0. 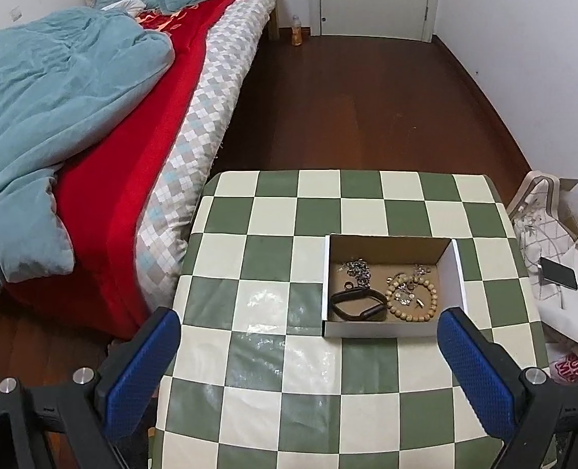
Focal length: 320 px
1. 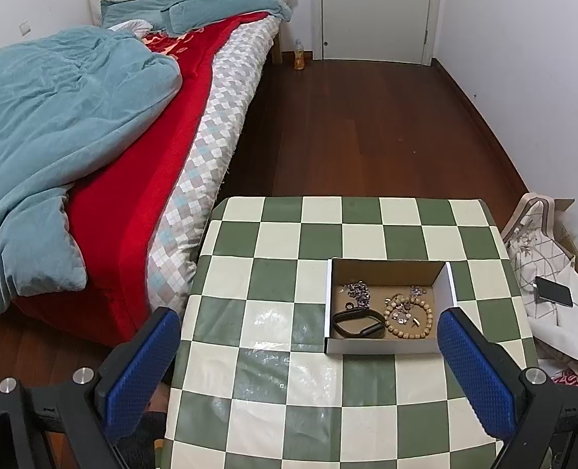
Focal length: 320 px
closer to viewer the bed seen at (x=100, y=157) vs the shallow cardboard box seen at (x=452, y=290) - the shallow cardboard box
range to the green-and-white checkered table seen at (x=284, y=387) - 15.2 inches
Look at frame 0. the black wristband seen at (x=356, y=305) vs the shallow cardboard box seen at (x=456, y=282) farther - the black wristband
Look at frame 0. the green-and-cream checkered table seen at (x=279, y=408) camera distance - 13.5 inches
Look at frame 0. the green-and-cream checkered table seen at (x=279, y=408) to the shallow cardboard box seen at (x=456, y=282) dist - 10.6 inches
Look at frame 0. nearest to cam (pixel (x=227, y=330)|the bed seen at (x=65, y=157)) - pixel (x=227, y=330)
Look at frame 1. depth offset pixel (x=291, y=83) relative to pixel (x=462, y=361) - 68.2 inches
